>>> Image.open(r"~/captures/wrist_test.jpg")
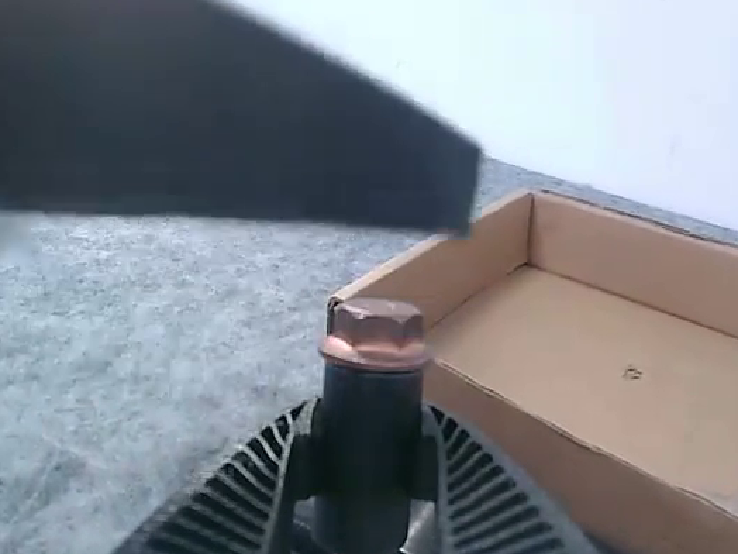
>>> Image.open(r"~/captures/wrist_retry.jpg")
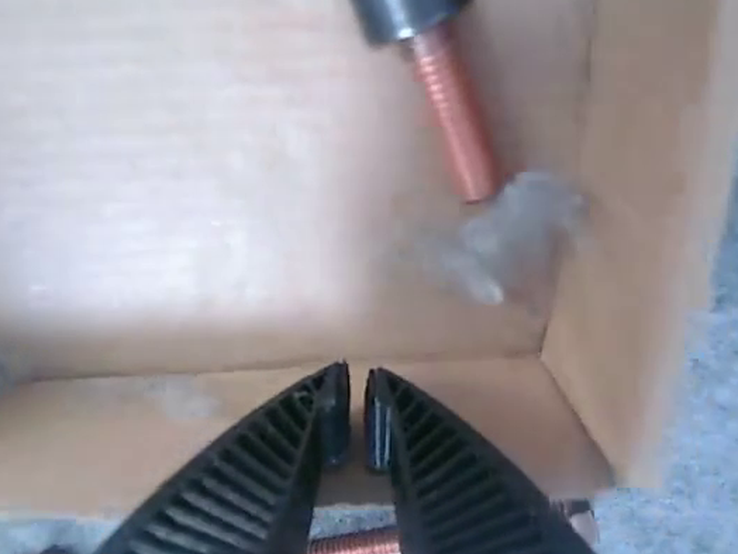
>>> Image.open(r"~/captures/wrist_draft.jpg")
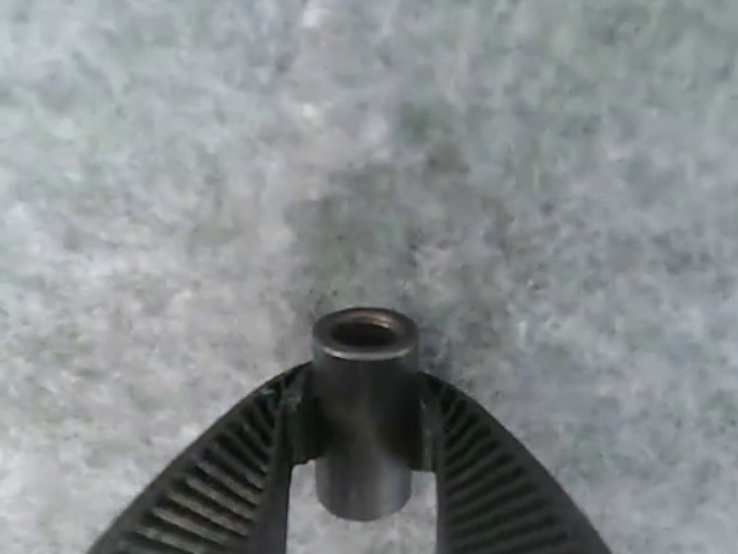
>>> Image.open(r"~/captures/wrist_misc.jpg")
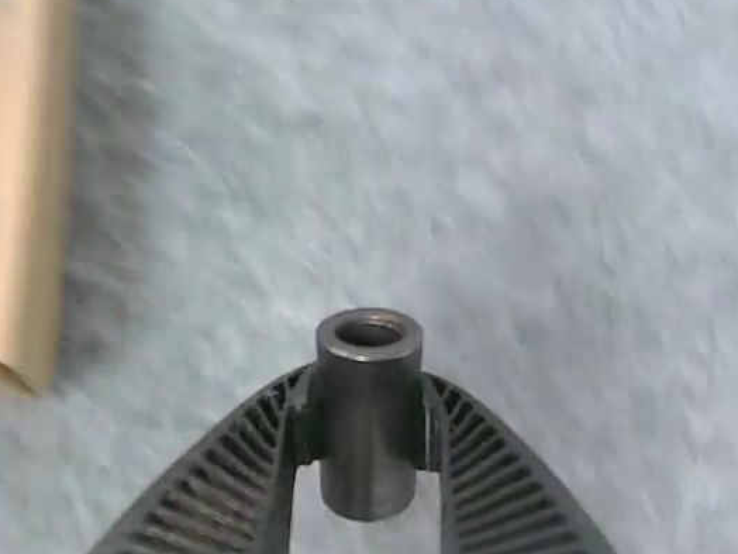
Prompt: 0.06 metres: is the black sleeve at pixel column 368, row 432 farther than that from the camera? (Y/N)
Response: Y.

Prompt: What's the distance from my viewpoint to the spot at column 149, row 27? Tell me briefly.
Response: 0.218 metres.

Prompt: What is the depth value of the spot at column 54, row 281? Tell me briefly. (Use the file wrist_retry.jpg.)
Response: Maybe 0.143 metres.

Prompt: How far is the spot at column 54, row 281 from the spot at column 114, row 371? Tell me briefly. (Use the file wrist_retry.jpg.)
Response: About 0.025 metres apart.

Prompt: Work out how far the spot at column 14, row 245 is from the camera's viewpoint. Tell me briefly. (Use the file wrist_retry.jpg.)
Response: Depth: 0.139 metres.

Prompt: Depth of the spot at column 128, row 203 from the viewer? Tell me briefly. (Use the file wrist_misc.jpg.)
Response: Roughly 0.193 metres from the viewpoint.

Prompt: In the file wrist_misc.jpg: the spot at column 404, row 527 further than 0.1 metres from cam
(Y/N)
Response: Y.

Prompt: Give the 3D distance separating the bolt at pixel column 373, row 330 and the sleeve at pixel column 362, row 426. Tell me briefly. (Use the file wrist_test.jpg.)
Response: Close to 0.017 metres.

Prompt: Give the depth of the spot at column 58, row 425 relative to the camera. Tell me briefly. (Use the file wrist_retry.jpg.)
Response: Approximately 0.138 metres.

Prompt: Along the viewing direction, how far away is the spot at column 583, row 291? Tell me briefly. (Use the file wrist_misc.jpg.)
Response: Somewhere near 0.213 metres.

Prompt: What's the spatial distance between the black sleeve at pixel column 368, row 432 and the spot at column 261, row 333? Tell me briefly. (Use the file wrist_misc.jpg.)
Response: I'd say 0.082 metres.

